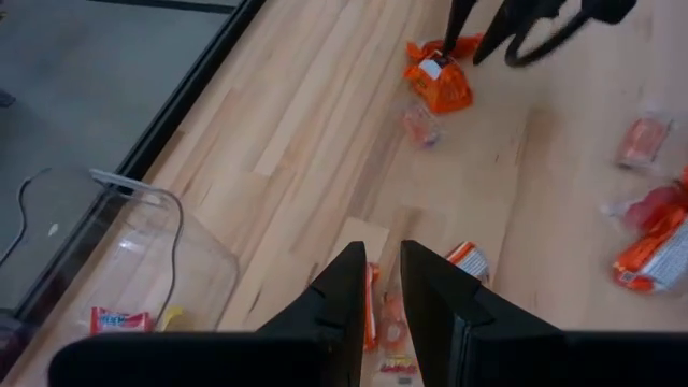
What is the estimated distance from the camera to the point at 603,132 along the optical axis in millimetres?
312

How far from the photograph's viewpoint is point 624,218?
274mm

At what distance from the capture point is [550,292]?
263 mm

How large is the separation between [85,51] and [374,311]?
2.596 metres

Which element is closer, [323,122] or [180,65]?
[323,122]

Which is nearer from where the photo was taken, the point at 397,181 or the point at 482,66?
the point at 397,181

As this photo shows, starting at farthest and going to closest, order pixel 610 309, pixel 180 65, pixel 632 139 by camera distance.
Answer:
1. pixel 180 65
2. pixel 632 139
3. pixel 610 309

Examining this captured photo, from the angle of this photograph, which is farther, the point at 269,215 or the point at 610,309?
the point at 269,215

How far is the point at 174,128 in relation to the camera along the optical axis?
42.5 centimetres

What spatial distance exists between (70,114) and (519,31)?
2253 mm

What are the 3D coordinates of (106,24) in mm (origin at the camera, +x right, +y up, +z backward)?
(-1507, 1086, -2167)

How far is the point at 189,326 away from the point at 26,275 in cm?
19.2

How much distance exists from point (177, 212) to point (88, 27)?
2587 mm

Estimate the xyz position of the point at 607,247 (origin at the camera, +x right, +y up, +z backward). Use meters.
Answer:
(0.204, -0.040, -0.269)

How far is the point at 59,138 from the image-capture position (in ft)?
5.800

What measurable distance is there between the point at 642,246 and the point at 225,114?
423mm

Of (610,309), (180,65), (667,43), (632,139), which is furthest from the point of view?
(180,65)

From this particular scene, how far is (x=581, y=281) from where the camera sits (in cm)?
26.2

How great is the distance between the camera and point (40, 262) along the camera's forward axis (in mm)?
352

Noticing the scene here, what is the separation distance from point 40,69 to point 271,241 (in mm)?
2628

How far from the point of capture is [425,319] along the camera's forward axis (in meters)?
0.080

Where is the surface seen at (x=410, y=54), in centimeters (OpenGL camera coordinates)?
(7.2, 16.1, -39.3)

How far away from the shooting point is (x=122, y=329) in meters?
0.304
